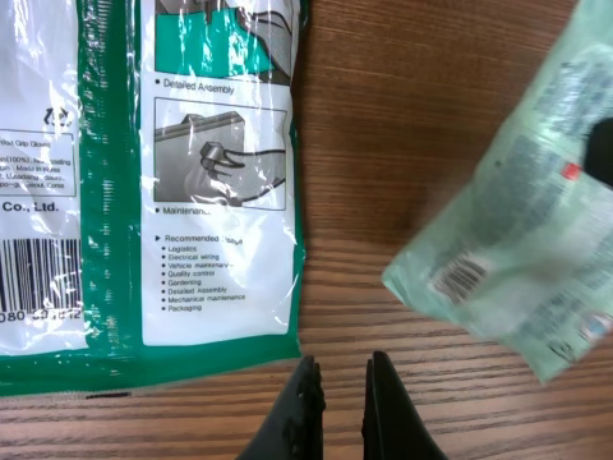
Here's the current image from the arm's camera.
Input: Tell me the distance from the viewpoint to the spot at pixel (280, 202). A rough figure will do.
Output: ~17 centimetres
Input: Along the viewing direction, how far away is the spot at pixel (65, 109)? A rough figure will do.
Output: ~15 centimetres
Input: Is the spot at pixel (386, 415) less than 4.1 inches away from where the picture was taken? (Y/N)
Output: Y
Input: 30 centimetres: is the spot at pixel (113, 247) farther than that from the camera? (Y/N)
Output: N
